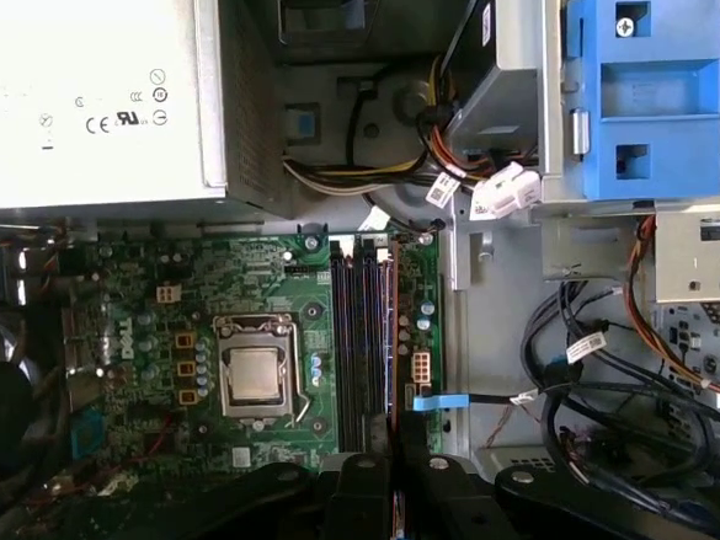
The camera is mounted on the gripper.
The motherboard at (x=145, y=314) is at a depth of 0.31 m.
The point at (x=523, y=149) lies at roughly 0.30 m from the camera.
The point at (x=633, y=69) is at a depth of 0.15 m.
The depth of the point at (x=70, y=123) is 0.16 m.
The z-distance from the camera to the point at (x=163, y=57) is 0.16 m.
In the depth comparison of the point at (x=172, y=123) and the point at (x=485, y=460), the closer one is the point at (x=172, y=123).
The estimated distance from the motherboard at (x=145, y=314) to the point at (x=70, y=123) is 0.17 m.
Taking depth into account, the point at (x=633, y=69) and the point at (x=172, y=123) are 0.15 m apart.
